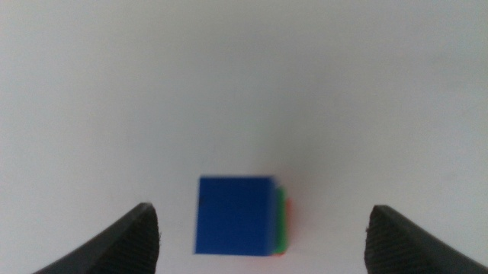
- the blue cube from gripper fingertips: 96 millimetres
